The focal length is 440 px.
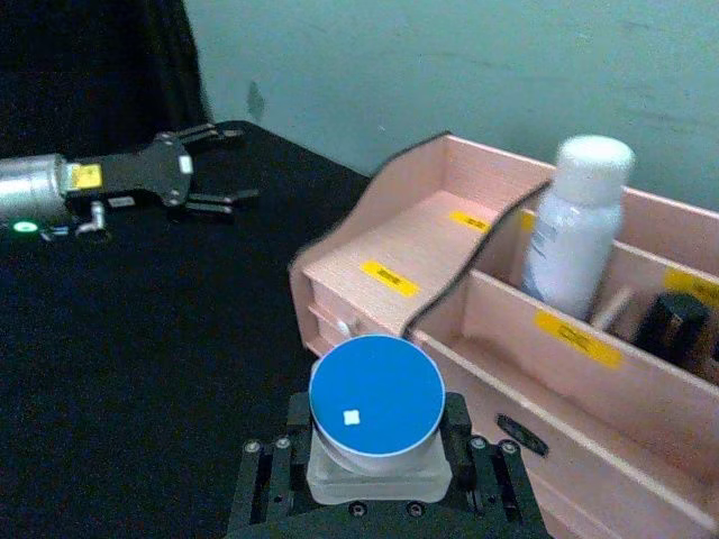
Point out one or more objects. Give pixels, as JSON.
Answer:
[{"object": "blue-lidded jar", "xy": [376, 393]}]

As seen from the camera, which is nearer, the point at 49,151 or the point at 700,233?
the point at 700,233

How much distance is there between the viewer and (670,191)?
0.354m

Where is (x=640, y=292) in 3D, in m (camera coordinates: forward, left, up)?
(0.271, -0.176, -0.014)

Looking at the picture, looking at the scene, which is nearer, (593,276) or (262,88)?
(593,276)

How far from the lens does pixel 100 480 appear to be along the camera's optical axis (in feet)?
0.985

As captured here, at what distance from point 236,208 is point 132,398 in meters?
0.175

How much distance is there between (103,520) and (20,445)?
10.2 cm

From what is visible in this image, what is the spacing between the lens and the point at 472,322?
309 millimetres

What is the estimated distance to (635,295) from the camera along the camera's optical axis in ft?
0.904

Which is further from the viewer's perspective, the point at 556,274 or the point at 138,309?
the point at 138,309

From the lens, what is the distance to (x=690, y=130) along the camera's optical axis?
32.6cm

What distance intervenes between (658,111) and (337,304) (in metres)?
0.286

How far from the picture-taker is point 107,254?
1.693 ft

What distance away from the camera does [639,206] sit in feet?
0.978

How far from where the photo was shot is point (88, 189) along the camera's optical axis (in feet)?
1.143

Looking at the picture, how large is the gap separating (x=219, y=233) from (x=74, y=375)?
228 mm

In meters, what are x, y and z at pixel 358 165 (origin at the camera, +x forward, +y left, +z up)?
(0.656, -0.003, 0.154)
